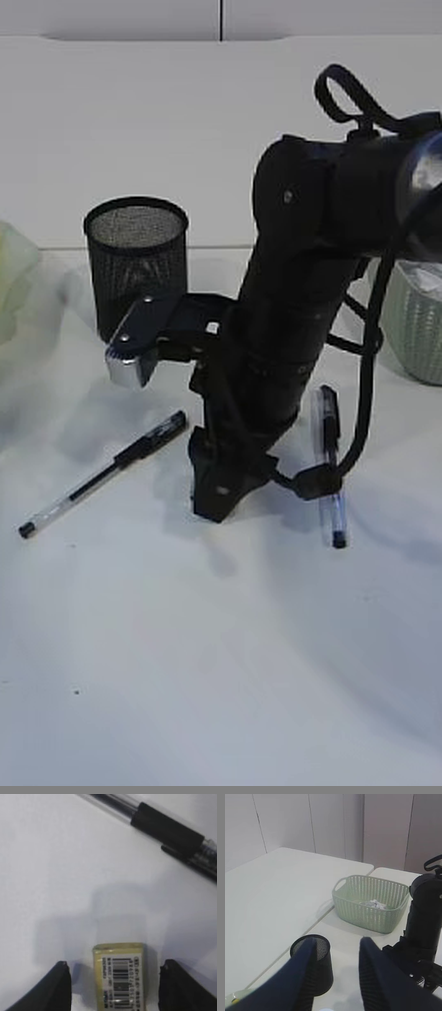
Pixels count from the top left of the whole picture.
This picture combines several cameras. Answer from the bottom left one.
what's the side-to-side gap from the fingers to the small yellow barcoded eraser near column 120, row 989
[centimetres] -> 0.3 to the right
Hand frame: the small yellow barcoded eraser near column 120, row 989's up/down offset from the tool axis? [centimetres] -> 0.4 down
